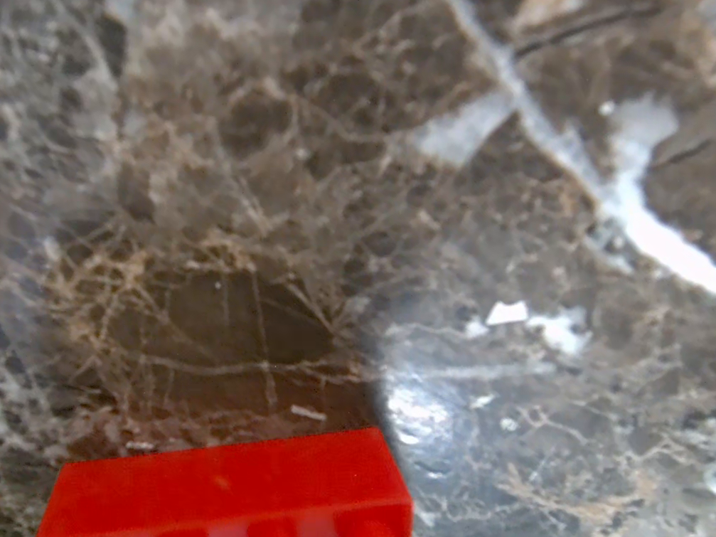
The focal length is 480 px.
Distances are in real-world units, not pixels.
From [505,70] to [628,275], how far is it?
0.141 ft

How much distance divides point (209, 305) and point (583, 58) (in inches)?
2.64

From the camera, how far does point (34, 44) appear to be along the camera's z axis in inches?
2.38

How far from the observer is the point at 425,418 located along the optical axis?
0.099 m

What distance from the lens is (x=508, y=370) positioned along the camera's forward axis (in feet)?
0.328

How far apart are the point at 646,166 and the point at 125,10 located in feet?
0.277

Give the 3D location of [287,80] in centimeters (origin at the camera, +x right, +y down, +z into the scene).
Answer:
(-1.1, -2.5, 7.2)

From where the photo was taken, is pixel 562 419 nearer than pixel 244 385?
No

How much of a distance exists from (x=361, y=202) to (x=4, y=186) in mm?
56

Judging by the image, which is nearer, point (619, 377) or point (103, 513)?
point (103, 513)

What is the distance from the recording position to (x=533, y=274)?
0.309ft

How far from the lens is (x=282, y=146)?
75 millimetres

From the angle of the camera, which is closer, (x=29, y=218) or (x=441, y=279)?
(x=29, y=218)

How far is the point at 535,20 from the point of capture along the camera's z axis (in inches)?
3.17

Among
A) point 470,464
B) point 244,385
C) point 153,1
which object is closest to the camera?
point 153,1

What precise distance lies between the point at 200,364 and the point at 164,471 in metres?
0.020

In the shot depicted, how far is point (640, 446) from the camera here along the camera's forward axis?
0.116 metres

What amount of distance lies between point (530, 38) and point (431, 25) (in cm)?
1.5

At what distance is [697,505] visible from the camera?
0.127 meters

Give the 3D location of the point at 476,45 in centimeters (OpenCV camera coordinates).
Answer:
(1.6, -3.0, 7.9)

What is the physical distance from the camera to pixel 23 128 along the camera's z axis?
6.3 cm

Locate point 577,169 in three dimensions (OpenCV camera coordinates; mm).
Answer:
(34, -14, 90)

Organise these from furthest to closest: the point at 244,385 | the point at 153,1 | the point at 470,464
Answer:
the point at 470,464, the point at 244,385, the point at 153,1
